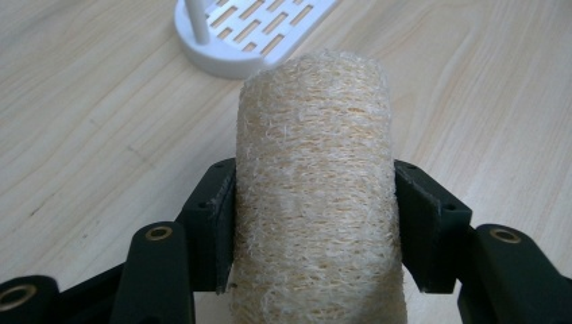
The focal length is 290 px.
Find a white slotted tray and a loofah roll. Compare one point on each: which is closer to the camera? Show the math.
White slotted tray: pixel (244, 34), depth ≈ 17.4 cm
Loofah roll: pixel (319, 274), depth ≈ 6.3 cm
Comparison: 6.3 < 17.4
Answer: loofah roll
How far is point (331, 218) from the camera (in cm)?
6.6
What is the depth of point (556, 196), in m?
0.150
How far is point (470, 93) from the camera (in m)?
0.171
